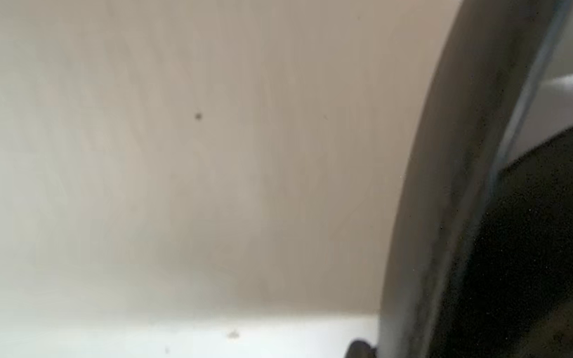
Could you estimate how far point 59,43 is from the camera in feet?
0.310

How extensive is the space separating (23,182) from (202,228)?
0.114 feet

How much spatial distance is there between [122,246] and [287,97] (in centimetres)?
5.0

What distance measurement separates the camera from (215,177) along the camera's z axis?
0.102m

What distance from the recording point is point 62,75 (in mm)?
97

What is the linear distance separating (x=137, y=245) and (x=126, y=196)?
1.1 cm

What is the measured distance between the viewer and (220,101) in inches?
3.68

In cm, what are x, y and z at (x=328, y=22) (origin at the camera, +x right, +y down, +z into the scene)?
(0.7, -2.6, 8.1)

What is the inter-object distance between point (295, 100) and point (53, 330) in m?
0.080

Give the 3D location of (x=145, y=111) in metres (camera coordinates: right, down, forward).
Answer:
(-0.025, -0.013, 0.098)

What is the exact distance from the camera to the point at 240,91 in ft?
0.300

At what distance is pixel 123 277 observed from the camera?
0.394 feet

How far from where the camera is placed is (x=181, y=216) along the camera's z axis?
0.109 metres

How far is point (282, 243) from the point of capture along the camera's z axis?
0.108 meters

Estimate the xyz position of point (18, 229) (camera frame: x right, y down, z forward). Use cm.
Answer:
(-5.2, 0.8, 11.8)

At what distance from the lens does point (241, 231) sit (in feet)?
0.355

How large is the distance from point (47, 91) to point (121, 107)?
1.3 centimetres

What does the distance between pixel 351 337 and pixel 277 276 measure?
0.91 inches
